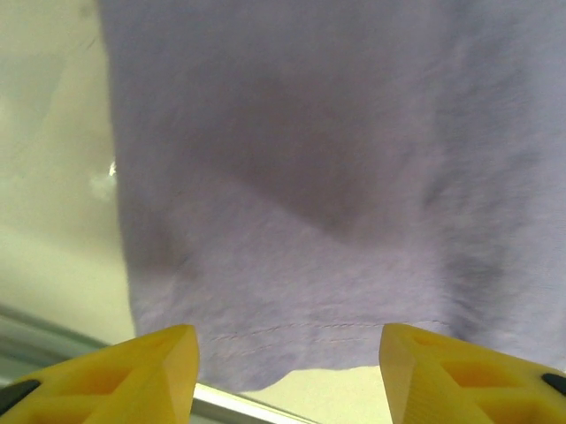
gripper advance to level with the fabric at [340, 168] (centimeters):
3.1
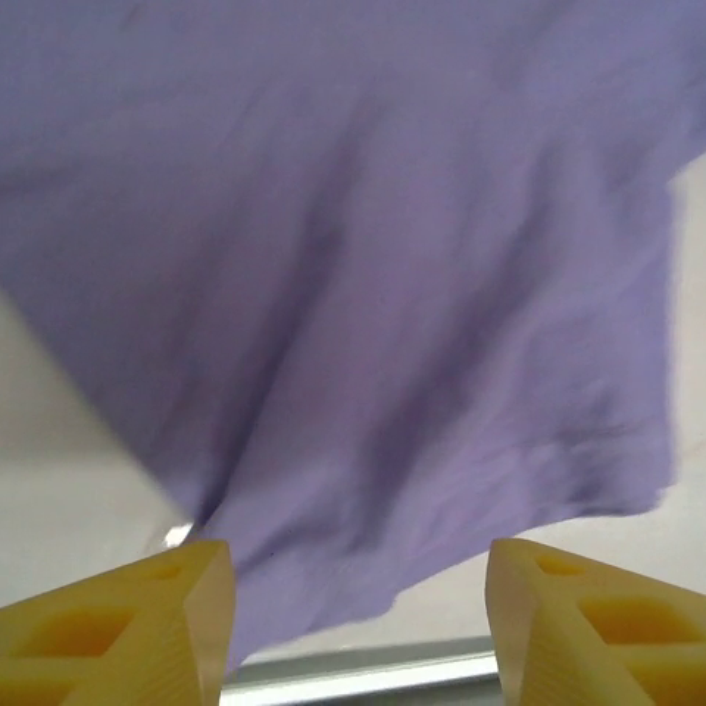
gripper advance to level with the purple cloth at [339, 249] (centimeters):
8.1
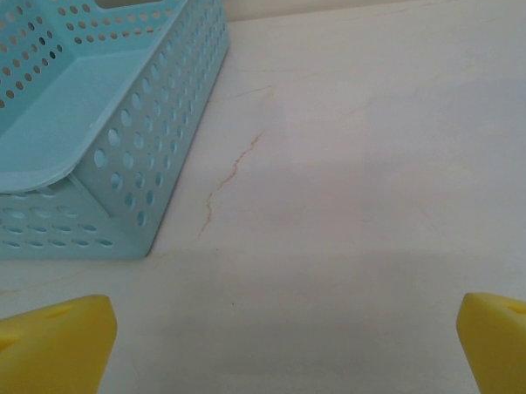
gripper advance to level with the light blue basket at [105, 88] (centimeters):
27.7
